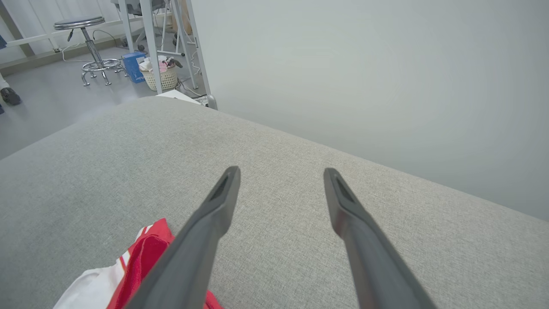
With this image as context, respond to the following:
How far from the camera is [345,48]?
0.48 m

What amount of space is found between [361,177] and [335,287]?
0.19m

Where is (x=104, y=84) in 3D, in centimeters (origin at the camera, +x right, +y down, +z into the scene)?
(-148.4, -60.2, 181.5)

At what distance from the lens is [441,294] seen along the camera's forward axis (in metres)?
0.21

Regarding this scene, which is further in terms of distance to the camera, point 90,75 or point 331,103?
point 90,75

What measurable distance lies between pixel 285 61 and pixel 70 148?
0.54m

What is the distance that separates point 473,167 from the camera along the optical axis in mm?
463

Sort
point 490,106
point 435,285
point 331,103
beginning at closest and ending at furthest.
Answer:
1. point 435,285
2. point 490,106
3. point 331,103

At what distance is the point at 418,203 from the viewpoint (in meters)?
0.31

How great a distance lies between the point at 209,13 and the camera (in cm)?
65.4

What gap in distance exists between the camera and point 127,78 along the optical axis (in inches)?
74.78

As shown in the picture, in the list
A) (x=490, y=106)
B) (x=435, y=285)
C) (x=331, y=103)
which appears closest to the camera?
(x=435, y=285)

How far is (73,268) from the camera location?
0.24 metres

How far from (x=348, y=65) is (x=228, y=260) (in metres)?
0.48

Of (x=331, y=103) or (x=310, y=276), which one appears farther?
(x=331, y=103)

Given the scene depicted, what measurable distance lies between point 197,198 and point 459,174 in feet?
1.92

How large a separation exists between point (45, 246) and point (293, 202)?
1.115 ft

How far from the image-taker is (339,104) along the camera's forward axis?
572 mm

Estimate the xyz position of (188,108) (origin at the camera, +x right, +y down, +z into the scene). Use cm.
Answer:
(-22.5, -11.8, 56.1)

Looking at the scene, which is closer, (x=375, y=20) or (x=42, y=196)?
(x=42, y=196)

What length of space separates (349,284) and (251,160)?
23.3 cm

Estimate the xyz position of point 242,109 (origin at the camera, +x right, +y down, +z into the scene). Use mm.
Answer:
(-122, -170, 825)

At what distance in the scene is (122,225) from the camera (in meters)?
0.28
